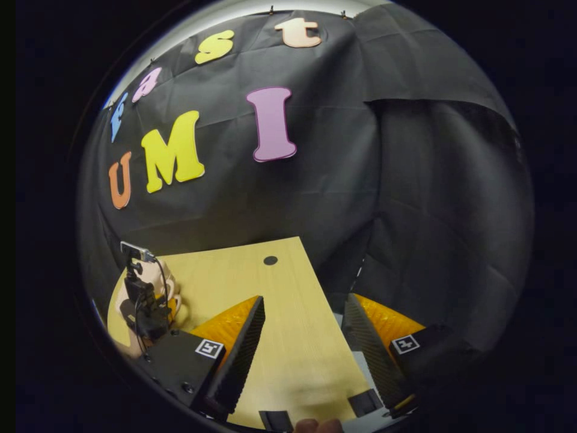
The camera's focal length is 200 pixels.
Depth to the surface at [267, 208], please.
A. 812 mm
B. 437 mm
A. 812 mm
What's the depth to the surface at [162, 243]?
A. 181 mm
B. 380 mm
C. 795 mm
C. 795 mm
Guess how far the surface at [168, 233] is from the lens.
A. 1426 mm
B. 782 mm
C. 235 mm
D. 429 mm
B. 782 mm
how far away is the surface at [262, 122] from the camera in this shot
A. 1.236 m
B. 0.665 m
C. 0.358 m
B. 0.665 m
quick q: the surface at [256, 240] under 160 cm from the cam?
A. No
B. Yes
B. Yes
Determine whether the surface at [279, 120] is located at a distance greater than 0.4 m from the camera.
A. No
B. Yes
B. Yes
